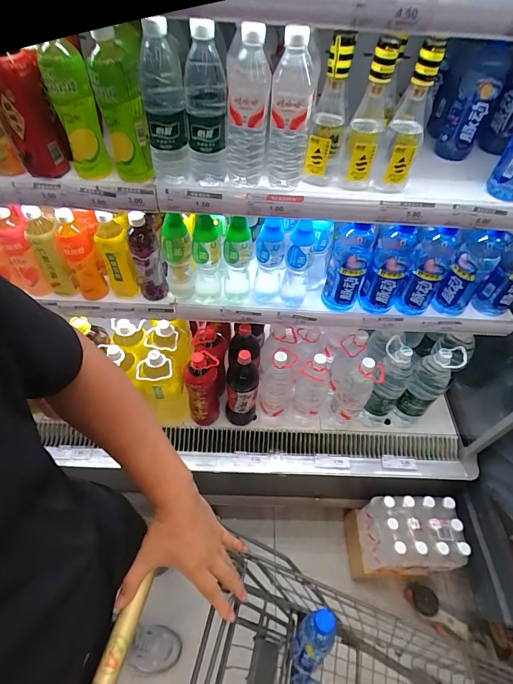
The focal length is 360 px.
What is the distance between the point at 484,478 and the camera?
1063mm

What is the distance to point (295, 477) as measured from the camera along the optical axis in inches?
42.91

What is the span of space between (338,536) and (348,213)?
1.240 m

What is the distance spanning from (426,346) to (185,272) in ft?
2.603

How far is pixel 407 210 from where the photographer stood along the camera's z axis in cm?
66.7

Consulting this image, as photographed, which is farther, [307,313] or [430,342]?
[430,342]

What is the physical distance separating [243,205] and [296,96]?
0.186 m

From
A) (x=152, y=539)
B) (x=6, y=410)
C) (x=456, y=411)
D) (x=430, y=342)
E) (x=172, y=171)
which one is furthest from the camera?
(x=456, y=411)

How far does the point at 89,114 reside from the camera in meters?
0.602

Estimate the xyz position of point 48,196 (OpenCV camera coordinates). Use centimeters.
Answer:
(-37.4, -26.2, 65.5)

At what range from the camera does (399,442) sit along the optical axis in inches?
45.18

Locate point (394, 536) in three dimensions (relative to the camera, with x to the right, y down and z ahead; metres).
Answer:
(0.393, 0.556, 1.038)

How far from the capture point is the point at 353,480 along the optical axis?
3.706ft

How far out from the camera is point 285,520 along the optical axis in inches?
57.17

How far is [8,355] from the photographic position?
310 mm

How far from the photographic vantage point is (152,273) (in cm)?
84.5

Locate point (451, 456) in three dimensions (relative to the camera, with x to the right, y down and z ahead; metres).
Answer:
(0.602, 0.353, 1.124)

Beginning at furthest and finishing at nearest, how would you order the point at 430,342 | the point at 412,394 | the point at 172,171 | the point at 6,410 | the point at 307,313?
the point at 430,342 > the point at 412,394 > the point at 307,313 > the point at 172,171 > the point at 6,410

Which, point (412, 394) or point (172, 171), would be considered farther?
point (412, 394)

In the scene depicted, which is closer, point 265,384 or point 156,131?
point 156,131

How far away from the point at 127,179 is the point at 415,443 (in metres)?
1.071

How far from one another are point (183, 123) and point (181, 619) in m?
1.525

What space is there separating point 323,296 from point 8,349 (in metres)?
0.711
